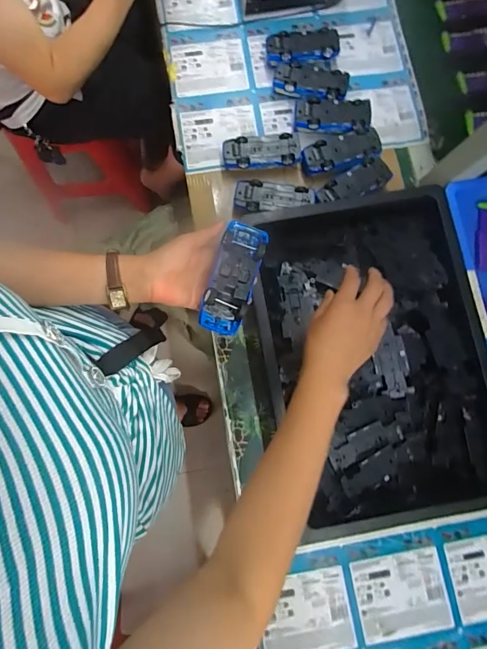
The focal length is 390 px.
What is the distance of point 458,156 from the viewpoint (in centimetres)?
55.7

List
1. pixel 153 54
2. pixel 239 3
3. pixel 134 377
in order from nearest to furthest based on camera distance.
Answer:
pixel 134 377
pixel 239 3
pixel 153 54

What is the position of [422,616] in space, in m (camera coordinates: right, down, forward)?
(0.264, 0.426, 0.634)

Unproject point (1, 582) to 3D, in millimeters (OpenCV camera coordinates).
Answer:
(-103, 108, 173)

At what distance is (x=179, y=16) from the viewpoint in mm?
665

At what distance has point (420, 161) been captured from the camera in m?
0.690

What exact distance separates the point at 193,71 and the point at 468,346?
652 mm

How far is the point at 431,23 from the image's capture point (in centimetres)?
70.3

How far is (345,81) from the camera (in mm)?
638

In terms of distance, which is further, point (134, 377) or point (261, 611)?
point (134, 377)

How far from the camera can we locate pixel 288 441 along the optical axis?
396 mm

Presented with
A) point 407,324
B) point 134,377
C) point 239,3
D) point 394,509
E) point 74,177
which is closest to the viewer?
point 134,377

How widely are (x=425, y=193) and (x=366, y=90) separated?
26.3 centimetres

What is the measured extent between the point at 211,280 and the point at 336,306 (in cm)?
14.5

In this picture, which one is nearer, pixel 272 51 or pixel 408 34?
pixel 272 51

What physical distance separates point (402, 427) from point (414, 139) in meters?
0.504

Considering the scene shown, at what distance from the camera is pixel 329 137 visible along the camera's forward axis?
63.7cm

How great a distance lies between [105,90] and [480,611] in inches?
46.46

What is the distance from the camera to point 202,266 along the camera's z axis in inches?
17.67

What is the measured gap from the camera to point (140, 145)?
1.157 meters

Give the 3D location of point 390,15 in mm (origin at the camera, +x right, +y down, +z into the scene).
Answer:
(287, -602, 701)

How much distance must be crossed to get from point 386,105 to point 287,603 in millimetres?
839

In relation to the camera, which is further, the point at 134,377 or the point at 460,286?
the point at 460,286
